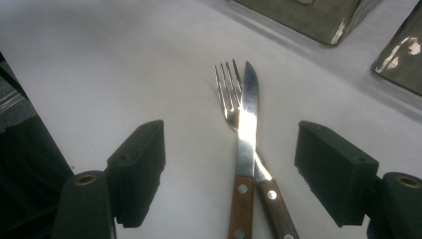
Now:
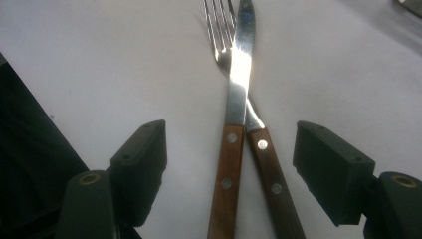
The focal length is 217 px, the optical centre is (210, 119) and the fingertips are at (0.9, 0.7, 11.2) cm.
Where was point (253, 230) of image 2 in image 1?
out of view
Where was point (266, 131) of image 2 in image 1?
[274, 182]
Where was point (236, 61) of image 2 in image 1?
[243, 118]
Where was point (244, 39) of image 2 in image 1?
[250, 101]
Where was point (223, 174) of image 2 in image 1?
[236, 224]
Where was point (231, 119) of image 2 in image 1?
[241, 170]
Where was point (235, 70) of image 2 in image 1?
[243, 126]
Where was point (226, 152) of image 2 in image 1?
[237, 203]
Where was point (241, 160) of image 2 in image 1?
[252, 210]
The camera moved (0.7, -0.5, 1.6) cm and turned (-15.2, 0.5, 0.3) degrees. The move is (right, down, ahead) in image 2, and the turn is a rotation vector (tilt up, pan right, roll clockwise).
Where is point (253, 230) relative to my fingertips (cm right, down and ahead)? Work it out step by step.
Match in image 1: out of view, so can't triangulate
Estimated depth ≈ 13.0 cm
Right of the camera = (x − centre x) × depth ÷ focal length = (253 − 210) × 13.0 ÷ 217 = 2.6 cm
Down from the camera = (y − centre y) × depth ÷ focal length = (230 − 119) × 13.0 ÷ 217 = 6.6 cm
From the fingertips = (right, down, depth) − fingertips = (2.6, 6.6, 13.0) − (0.9, 0.7, 11.2) = (1.7, 5.9, 1.8) cm
Between the fingers? no
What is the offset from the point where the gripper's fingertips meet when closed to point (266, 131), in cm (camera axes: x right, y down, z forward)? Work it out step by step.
Match in image 1: (274, 182)
Lens distortion: small
Without the rotation = (274, 182) rotated by (15.2, -0.5, -0.3) degrees = (270, 122)
Shift in y = 122 − 131 = -9 px, too small to triangulate
Estimated depth ≈ 13.6 cm
Right of the camera = (x − centre x) × depth ÷ focal length = (266 − 210) × 13.6 ÷ 217 = 3.5 cm
Down from the camera = (y − centre y) × depth ÷ focal length = (131 − 119) × 13.6 ÷ 217 = 0.8 cm
From the fingertips = (right, down, depth) − fingertips = (3.5, 0.8, 13.6) − (0.9, 0.7, 11.2) = (2.6, 0.1, 2.4) cm
Between the fingers? no
